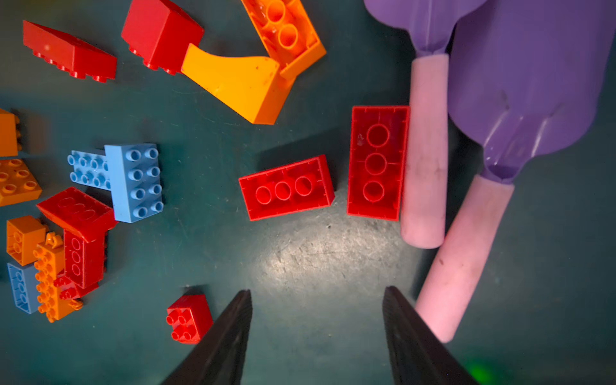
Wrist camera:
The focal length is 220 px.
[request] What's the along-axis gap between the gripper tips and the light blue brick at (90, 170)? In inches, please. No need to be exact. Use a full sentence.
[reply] The approach depth from the fingertips to the light blue brick at (90, 170) is about 5 inches.
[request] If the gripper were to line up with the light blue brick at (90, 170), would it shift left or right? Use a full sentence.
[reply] Relative to my fingers, the light blue brick at (90, 170) is on my left.
